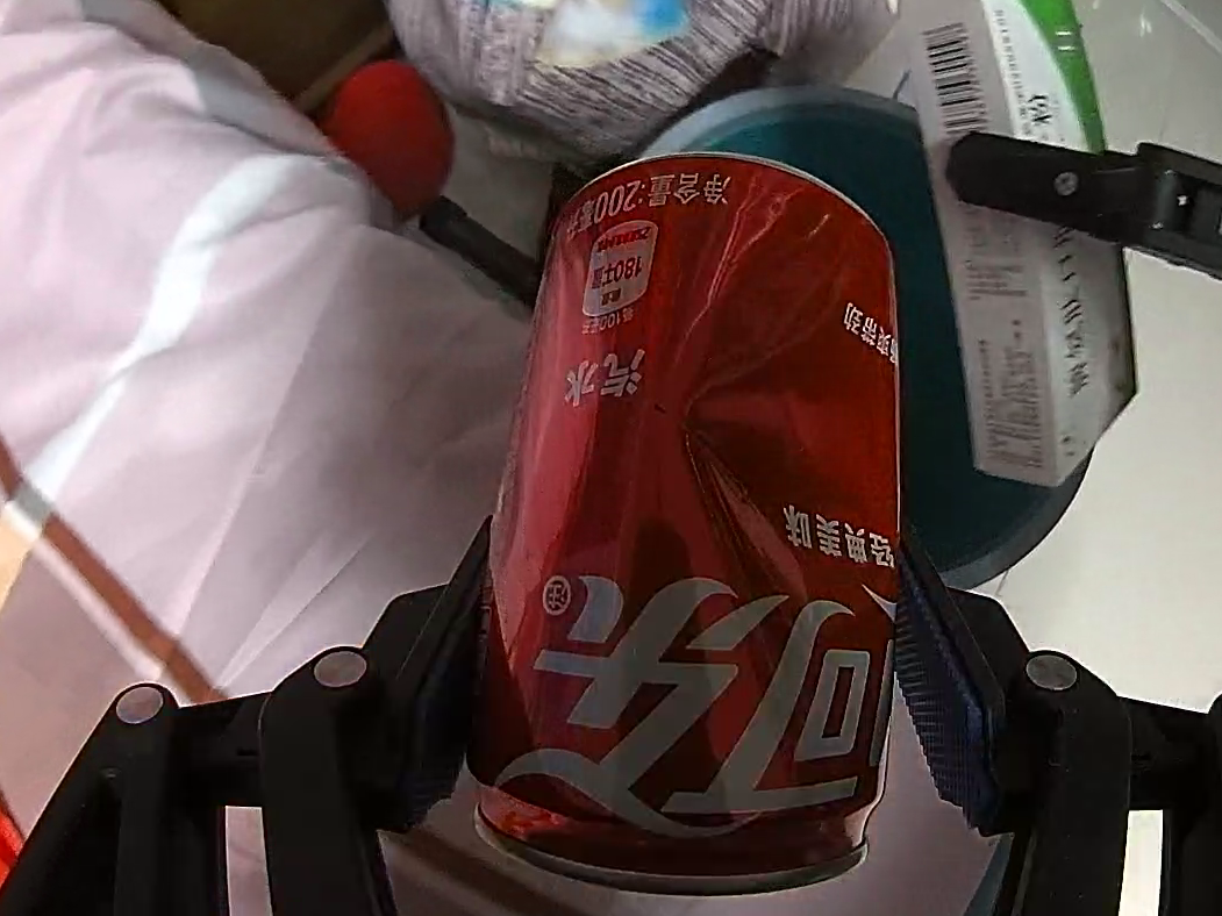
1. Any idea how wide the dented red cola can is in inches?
about 2.1 in
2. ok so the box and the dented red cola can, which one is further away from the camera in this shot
the box
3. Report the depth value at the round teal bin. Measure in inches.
about 10.3 in
